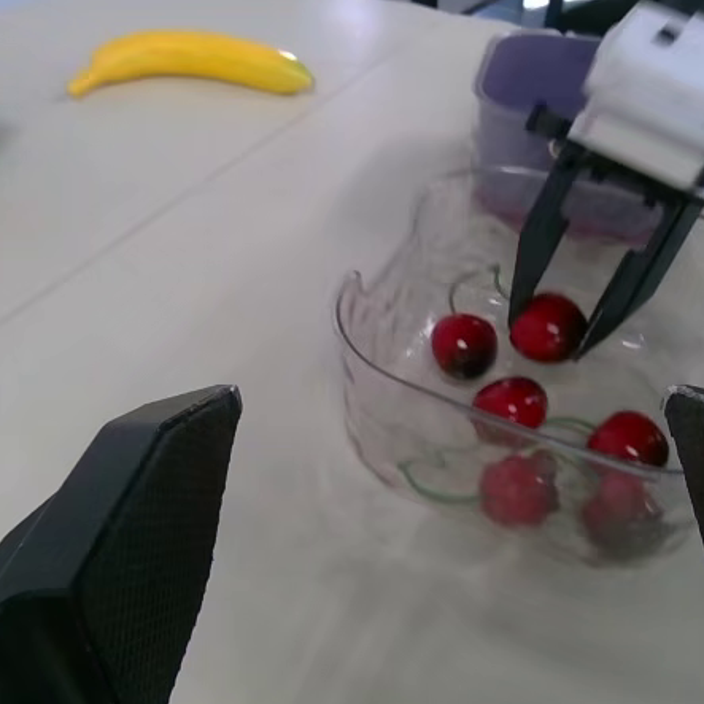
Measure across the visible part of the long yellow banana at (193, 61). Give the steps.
Real span ≈ 16.3 cm
Opposite edges: (90, 63), (297, 60)
Span in the image = √((297 - 90)² + (63 - 60)²) = 207 px
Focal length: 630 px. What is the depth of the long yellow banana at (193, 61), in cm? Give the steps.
Depth = focal length · real span / span in the image = 630 · 16.3 / 207 = 49.6 cm
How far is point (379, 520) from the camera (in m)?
0.234
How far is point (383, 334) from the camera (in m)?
0.287
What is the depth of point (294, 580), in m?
0.216
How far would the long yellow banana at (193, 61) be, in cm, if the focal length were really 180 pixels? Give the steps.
Depth = focal length · real span / span in the image = 180 · 16.3 / 207 = 14.2 cm
